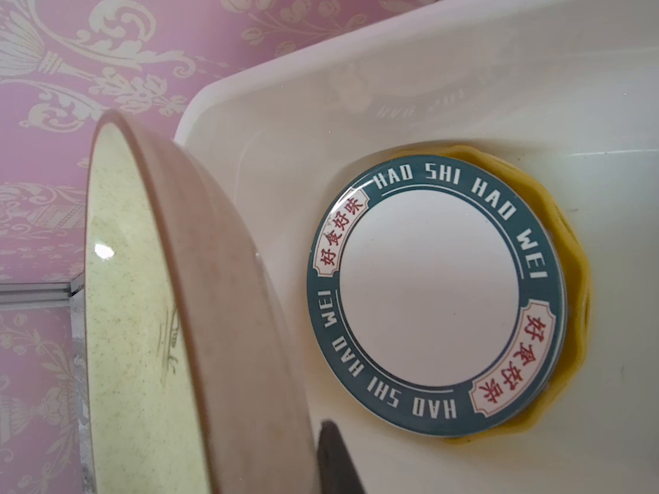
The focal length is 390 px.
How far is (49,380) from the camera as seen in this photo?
0.732 meters

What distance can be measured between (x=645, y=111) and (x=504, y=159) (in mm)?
95

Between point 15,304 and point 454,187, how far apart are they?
83.4 cm

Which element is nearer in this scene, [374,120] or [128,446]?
[128,446]

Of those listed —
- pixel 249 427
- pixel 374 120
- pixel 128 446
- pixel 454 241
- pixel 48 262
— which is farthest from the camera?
pixel 48 262

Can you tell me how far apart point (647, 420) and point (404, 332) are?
14.6cm

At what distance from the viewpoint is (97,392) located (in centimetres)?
18.4

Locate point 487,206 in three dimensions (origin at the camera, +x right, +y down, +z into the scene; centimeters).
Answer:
(10.2, -2.6, 27.2)

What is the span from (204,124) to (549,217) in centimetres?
22.5

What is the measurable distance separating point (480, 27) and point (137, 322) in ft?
0.606

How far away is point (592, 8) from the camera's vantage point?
13.7cm

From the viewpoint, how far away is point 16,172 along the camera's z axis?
39.8 centimetres

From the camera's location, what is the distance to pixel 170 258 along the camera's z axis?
0.226 feet

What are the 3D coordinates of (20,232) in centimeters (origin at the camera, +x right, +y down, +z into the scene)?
(-45.1, -1.9, 52.4)

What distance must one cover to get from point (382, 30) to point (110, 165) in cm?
12.4

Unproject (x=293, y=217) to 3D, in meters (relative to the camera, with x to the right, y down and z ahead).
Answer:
(-0.032, -0.025, 0.340)

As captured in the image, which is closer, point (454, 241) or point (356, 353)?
point (454, 241)

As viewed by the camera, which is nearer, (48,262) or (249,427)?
(249,427)

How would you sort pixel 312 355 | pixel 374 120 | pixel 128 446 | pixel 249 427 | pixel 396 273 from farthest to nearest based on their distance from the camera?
1. pixel 312 355
2. pixel 396 273
3. pixel 374 120
4. pixel 128 446
5. pixel 249 427

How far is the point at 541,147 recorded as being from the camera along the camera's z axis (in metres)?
0.293

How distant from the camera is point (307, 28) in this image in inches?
13.39

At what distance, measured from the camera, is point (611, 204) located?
27.8 cm

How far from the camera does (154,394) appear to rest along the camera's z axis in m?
0.176
